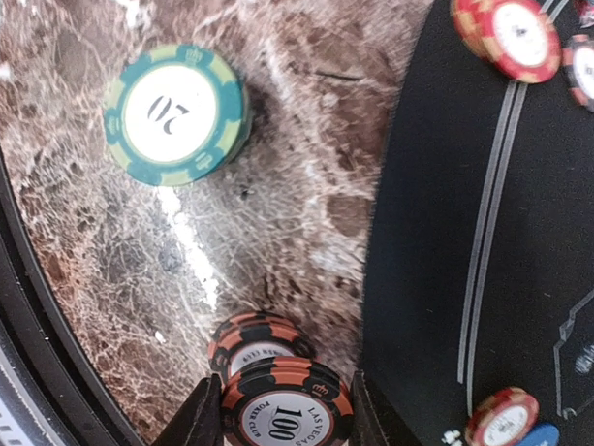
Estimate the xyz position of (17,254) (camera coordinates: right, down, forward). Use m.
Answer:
(-0.126, 0.014, 0.113)

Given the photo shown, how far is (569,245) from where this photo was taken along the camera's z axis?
11.9 cm

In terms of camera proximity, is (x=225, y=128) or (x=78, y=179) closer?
(x=225, y=128)

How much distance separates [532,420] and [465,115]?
0.15m

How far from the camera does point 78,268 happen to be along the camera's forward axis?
11.5 centimetres

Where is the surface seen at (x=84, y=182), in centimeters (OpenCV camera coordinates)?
(-8.3, -1.6, 11.1)

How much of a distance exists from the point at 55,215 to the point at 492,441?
227 millimetres

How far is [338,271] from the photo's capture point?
0.389ft

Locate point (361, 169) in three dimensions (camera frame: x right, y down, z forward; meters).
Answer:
(0.023, -0.019, 0.114)

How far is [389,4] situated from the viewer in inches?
4.17

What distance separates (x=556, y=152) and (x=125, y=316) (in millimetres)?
196

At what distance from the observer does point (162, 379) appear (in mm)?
122

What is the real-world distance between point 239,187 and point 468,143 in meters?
0.09

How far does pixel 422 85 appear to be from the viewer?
109 mm

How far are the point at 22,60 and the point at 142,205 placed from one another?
3.76 inches

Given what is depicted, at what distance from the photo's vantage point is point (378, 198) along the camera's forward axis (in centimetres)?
11.4

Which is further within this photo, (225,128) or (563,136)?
(563,136)

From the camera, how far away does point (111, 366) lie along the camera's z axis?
121 millimetres

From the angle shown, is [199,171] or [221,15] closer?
[199,171]

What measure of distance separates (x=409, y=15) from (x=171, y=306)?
5.72 inches

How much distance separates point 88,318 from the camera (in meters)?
0.12
